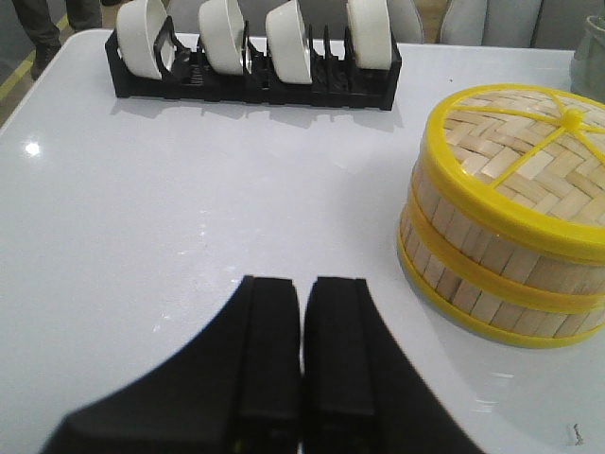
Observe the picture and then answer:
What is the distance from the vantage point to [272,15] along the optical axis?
0.635m

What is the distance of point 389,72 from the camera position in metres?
0.653

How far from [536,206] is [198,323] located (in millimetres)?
293

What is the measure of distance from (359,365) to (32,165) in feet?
1.900

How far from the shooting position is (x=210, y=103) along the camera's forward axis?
26.59 inches

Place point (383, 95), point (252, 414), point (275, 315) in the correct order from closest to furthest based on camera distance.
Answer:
point (252, 414) → point (275, 315) → point (383, 95)

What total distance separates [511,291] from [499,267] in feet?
0.083

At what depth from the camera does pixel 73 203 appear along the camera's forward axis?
0.512 meters

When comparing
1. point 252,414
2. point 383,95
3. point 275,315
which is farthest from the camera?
point 383,95

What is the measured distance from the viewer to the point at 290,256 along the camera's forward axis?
47.7 cm

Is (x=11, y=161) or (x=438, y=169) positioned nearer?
(x=438, y=169)

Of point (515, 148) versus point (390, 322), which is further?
point (390, 322)

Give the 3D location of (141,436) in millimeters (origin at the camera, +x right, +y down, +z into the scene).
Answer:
(-21, 30, 60)

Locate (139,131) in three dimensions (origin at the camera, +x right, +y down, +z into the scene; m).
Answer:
(-0.216, -0.098, 0.615)

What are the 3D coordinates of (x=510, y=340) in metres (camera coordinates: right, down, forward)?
(0.183, 0.119, 0.412)

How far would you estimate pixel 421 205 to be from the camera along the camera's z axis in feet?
1.396

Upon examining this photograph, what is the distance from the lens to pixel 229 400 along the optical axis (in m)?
0.069

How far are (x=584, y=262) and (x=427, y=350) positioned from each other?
14.6 cm

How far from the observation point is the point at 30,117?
62.2 cm

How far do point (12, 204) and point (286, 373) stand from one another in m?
0.529

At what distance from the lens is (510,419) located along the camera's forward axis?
37.0cm

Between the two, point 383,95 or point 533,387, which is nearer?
point 533,387

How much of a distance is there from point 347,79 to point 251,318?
65.3 cm
